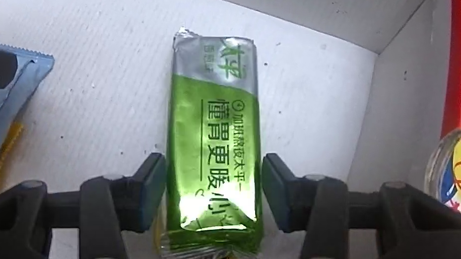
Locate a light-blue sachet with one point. <15, 105>
